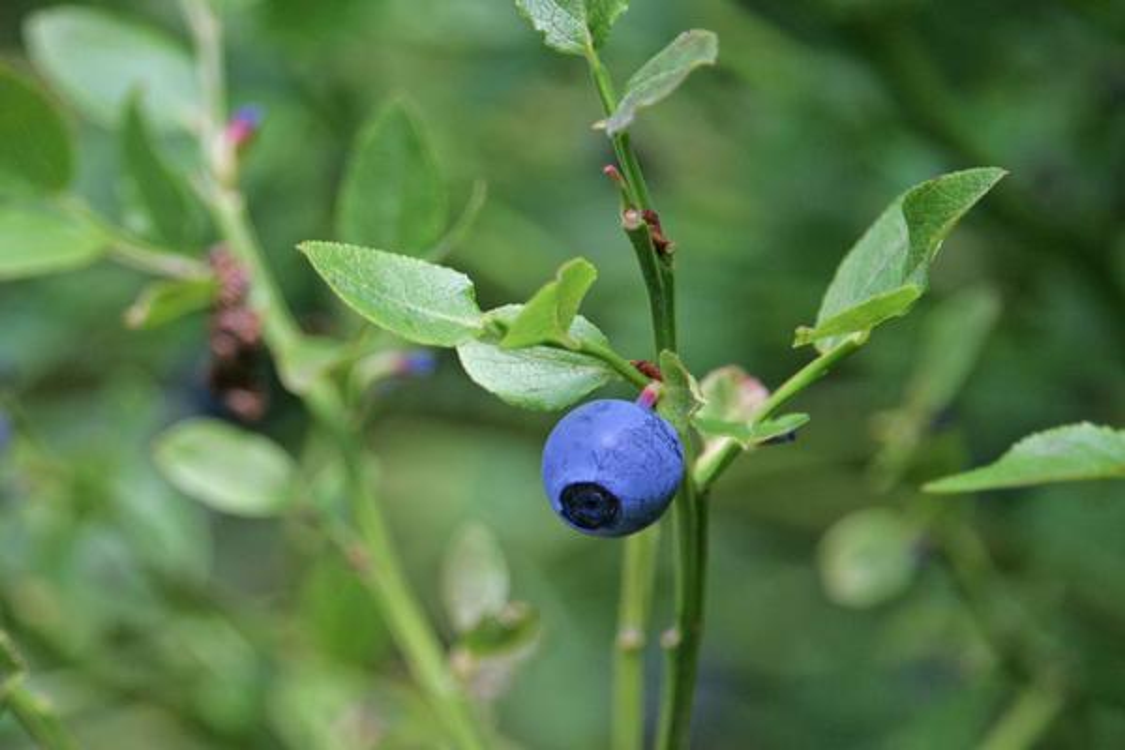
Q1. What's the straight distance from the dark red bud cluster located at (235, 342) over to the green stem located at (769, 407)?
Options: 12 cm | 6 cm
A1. 6 cm

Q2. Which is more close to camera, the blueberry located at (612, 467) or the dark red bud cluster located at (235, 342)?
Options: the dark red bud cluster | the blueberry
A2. the blueberry

